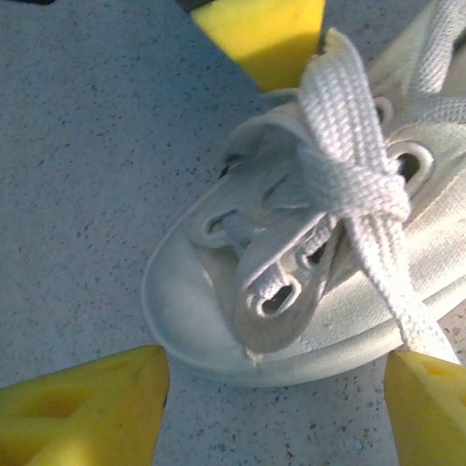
The eyelet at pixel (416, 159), compared to the white sneaker, appears on the right side in the image.
The way the eyelet must go, vertically in the frame, to land at the white sneaker is down.
